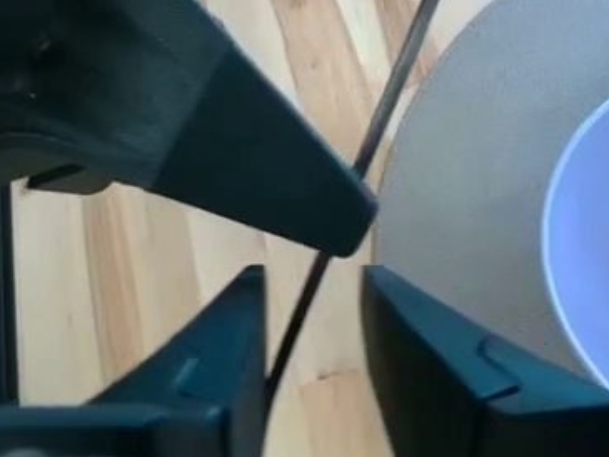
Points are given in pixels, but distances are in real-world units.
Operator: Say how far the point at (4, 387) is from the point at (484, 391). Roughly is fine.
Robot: 366 millimetres.
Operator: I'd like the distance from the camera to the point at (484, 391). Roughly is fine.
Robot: 63 millimetres.
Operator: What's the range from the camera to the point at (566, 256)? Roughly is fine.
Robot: 207 millimetres.
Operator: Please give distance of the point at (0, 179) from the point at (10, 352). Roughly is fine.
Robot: 305 millimetres.
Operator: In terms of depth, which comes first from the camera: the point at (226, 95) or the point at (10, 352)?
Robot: The point at (226, 95).
